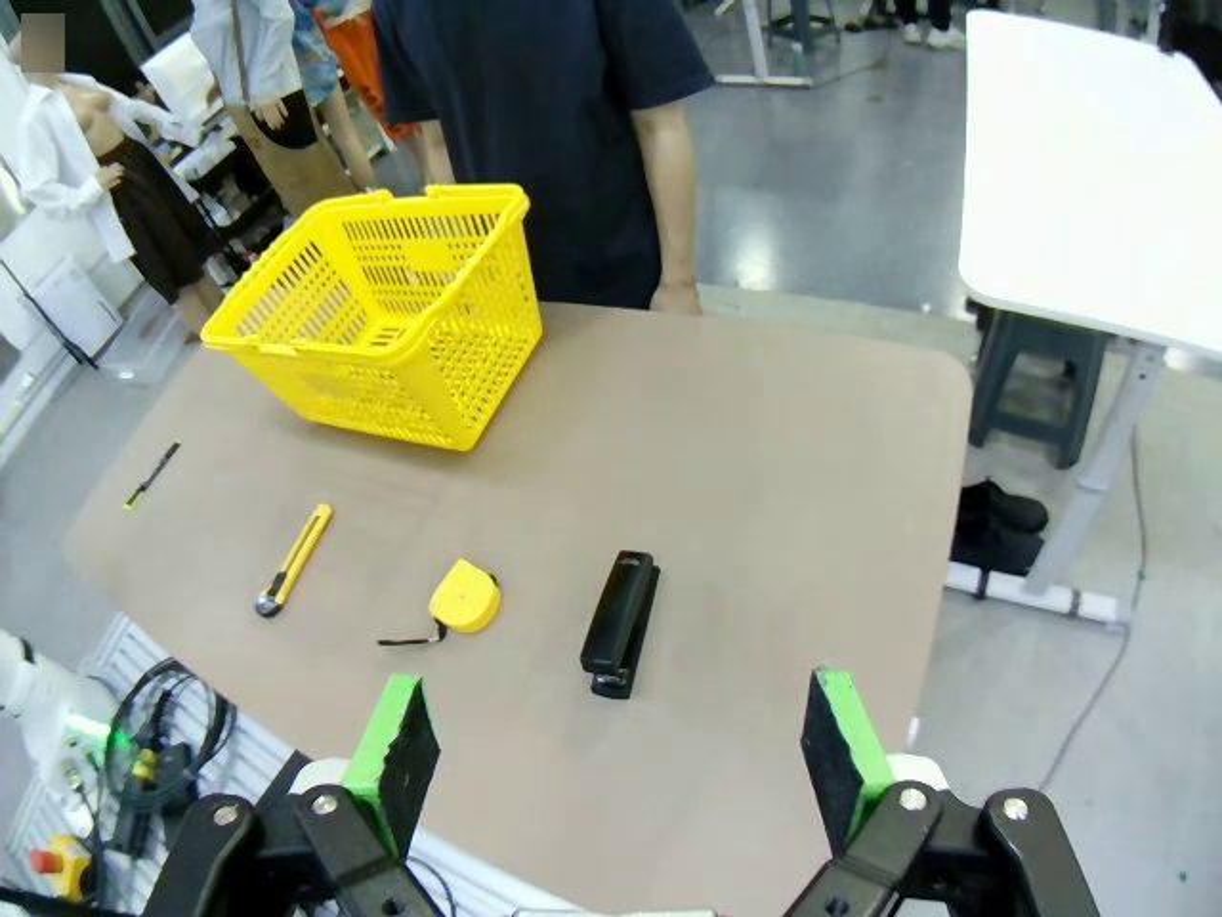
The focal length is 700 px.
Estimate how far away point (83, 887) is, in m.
0.627
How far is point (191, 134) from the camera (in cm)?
220.8
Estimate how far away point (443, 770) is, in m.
0.535
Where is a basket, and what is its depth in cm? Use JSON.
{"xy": [388, 316], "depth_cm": 91.1}
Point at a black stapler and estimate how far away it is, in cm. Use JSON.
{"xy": [621, 616], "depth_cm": 53.4}
